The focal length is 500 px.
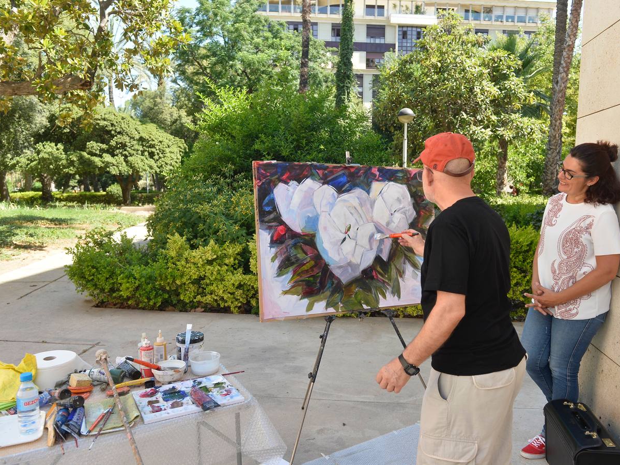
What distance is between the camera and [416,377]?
14.2 feet

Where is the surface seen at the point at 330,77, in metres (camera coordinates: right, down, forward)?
(1.35, -10.08, 32.52)

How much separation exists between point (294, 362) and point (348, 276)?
1494mm

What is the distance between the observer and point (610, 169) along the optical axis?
8.38ft

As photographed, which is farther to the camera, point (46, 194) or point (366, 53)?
point (366, 53)

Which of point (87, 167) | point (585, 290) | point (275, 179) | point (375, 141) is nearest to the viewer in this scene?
point (585, 290)

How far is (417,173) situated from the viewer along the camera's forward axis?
3955 millimetres

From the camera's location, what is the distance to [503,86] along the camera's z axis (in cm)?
1440

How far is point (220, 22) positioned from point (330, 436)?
86.0ft

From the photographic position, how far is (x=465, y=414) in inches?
73.3

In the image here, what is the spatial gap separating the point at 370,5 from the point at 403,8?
4.46 metres

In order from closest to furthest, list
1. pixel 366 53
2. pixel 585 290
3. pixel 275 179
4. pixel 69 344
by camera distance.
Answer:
pixel 585 290 < pixel 275 179 < pixel 69 344 < pixel 366 53

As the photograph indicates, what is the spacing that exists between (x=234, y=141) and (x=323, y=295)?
16.4 ft

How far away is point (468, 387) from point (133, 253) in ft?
18.8

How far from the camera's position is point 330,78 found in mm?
32176

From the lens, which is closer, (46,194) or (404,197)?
(404,197)

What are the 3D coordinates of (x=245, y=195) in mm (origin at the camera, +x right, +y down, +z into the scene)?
(-877, -511, 6809)

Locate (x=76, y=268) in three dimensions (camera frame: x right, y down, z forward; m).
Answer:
(-3.00, 0.47, 6.40)

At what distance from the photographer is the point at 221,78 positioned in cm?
2576

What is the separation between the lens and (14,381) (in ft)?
8.03

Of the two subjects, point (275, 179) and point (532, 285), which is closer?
point (532, 285)

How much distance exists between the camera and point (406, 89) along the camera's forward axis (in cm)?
1417

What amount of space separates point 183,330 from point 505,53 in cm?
1283
